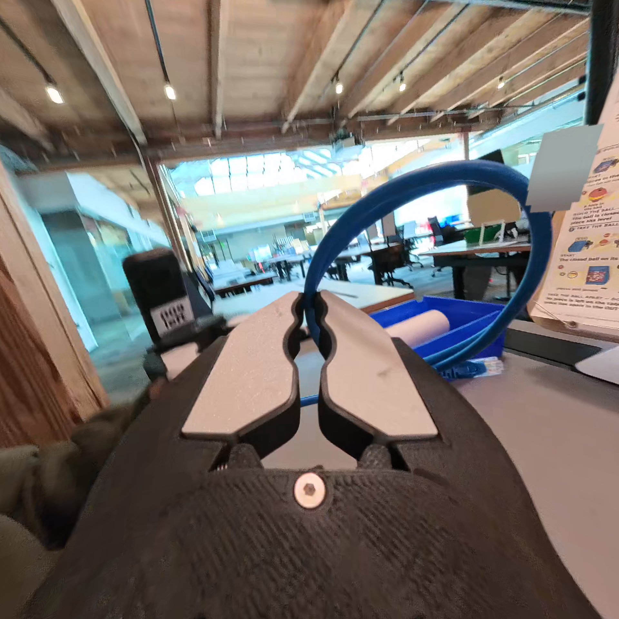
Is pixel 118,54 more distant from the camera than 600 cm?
No.
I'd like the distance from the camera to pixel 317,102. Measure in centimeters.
Approximately 477.9 cm.
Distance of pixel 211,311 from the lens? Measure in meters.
Approximately 1.662 m.
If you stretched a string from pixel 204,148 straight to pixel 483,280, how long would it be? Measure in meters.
Approximately 4.970 m.
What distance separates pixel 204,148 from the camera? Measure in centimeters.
Approximately 471.6 cm.
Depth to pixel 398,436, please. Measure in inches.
Approximately 2.5 in.
